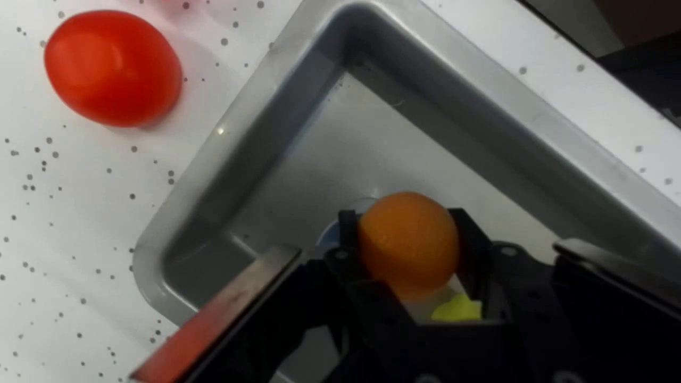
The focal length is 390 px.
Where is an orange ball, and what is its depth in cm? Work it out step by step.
Location: (407, 233)
Edge pixels: (368, 210), (451, 275)
Size in the image = sqrt((451 - 368)^2 + (275 - 210)^2) = 105 px
Real size ≈ 3.9 cm
Distance = focal length * real size / size in the image = 390 * 3.9 / 105 = 14.5 cm
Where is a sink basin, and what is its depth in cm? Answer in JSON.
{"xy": [376, 110], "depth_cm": 23.1}
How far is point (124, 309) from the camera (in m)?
0.232
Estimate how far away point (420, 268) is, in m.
0.139
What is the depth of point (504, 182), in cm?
22.7
